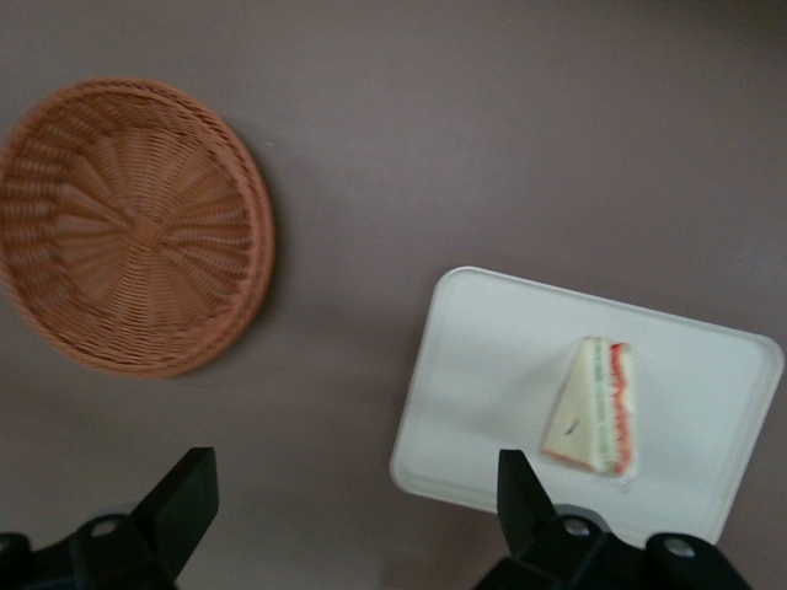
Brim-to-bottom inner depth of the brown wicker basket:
49 millimeters
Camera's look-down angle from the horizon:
82 degrees
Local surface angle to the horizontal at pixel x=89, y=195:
1 degree
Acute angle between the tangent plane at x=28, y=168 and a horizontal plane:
58 degrees
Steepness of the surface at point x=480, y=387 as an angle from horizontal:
0 degrees
